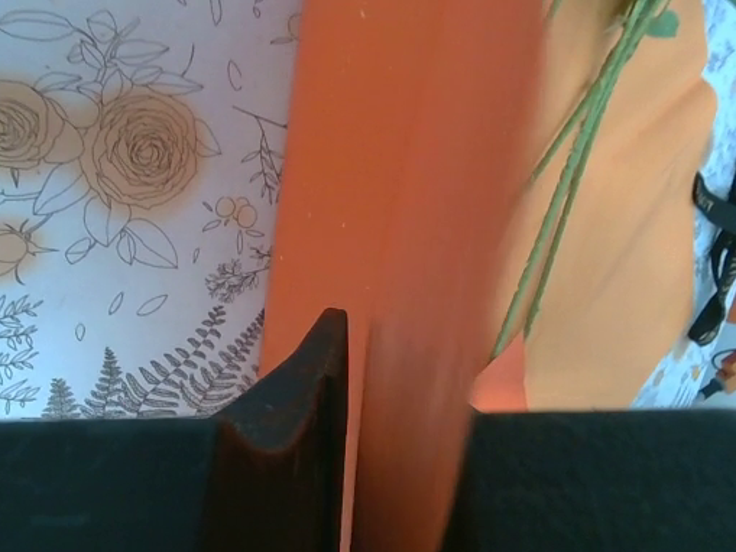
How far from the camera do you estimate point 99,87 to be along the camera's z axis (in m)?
0.176

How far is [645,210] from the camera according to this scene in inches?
18.45

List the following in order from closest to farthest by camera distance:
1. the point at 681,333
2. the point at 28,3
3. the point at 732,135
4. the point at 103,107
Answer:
the point at 28,3 → the point at 103,107 → the point at 732,135 → the point at 681,333

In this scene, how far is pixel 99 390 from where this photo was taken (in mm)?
207

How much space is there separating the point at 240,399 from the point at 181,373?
0.149 m

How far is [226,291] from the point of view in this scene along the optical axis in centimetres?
22.9

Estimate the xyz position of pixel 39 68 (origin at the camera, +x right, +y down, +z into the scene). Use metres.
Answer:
(-0.099, -0.063, 0.164)

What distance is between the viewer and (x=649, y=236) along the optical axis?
489 millimetres

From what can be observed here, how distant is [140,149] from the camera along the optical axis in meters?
0.191

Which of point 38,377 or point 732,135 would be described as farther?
point 732,135

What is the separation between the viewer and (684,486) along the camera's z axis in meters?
0.034

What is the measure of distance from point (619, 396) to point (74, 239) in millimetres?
507

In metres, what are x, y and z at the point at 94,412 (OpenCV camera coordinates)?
(-0.101, 0.051, 0.208)

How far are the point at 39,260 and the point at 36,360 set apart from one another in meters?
0.035

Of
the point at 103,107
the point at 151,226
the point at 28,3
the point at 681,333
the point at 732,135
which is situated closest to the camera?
the point at 28,3

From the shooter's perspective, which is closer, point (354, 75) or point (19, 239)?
point (19, 239)

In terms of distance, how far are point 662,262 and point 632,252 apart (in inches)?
2.78

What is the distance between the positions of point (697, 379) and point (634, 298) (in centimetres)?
27.4

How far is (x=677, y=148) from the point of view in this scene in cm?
47.3

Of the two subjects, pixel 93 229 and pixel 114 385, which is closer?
pixel 93 229

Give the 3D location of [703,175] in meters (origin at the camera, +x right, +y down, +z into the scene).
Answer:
(0.315, -0.095, 0.534)

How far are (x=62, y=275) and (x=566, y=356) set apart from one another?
370 mm

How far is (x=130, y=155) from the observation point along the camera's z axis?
7.44 inches
